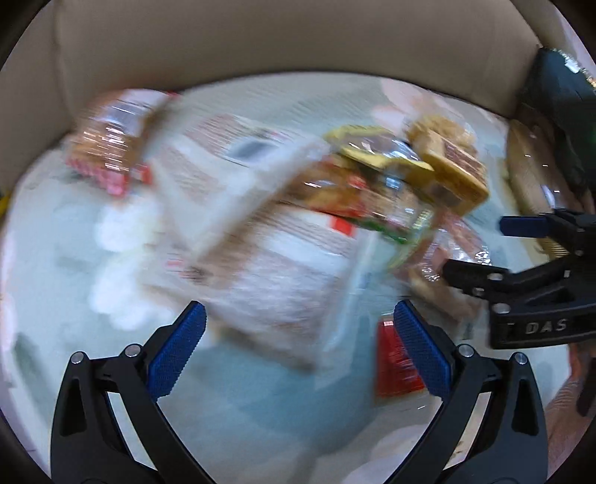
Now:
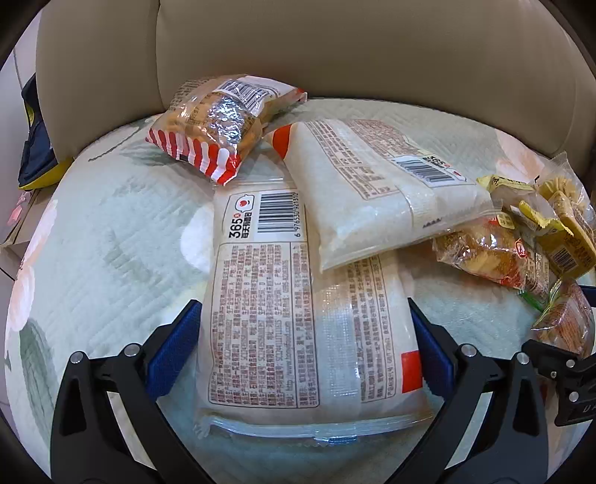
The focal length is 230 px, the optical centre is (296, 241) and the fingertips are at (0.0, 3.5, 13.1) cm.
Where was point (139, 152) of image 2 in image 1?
[63, 173]
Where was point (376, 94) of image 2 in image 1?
[246, 71]
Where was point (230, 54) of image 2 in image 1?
[115, 71]
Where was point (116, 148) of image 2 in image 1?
[45, 173]
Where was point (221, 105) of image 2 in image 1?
[106, 132]
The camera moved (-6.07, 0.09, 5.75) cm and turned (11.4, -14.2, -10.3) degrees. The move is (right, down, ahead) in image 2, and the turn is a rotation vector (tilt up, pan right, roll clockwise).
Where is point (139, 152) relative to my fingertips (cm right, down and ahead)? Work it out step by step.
Match in image 1: (63, 173)
Lens distortion: too large to triangulate
Estimated depth ≈ 18.4 cm
Right of the camera ≈ -16.3 cm
Down from the camera ≈ -9.2 cm
Offset = (right, down, depth) - fingertips = (-16.3, -9.2, 18.4) - (0.0, 3.5, 13.1) = (-16.3, -12.7, 5.3) cm
Between the fingers? no
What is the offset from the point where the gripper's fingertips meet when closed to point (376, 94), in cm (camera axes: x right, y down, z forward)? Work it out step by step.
Match in image 1: (246, 71)
Lens distortion: too large to triangulate
Estimated depth ≈ 22.0 cm
Right of the camera ≈ 9.4 cm
Down from the camera ≈ -17.4 cm
Offset = (right, down, depth) - fingertips = (9.4, -17.4, 22.0) - (0.0, 3.5, 13.1) = (9.4, -20.9, 8.9) cm
Between the fingers? no
